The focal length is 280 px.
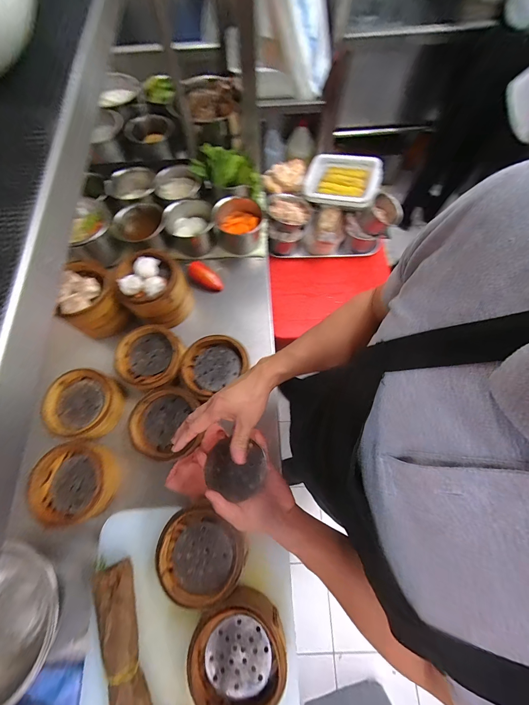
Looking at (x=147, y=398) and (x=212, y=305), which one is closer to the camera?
(x=147, y=398)

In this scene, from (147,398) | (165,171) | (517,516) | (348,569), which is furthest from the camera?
(165,171)

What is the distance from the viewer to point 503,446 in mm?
163

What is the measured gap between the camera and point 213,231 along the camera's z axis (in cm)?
75.6

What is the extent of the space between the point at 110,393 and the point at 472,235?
63.8 cm

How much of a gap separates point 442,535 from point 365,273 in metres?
1.071

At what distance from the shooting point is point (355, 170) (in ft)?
3.342

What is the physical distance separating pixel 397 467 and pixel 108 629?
21.22 inches

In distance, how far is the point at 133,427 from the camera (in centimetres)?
56.5

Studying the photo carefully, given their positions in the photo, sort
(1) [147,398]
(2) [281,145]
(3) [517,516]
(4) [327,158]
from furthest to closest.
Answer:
(2) [281,145]
(4) [327,158]
(1) [147,398]
(3) [517,516]

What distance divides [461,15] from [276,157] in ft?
3.111

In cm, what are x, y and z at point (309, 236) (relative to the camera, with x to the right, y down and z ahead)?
(16.9, -43.6, 106.7)

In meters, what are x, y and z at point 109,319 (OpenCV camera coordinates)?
(-0.353, -0.076, 0.647)

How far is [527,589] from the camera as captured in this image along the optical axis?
15.3cm

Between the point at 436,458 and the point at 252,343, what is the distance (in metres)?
0.754

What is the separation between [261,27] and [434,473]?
85.2cm

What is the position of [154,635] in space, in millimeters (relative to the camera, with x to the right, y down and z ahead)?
(-188, 484, 487)

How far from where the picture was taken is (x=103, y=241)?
0.757 m

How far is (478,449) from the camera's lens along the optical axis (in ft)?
0.572

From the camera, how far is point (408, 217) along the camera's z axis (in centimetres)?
179.9

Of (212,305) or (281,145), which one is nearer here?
(212,305)

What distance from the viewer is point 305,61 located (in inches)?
23.97

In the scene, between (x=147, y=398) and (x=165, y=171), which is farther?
(x=165, y=171)
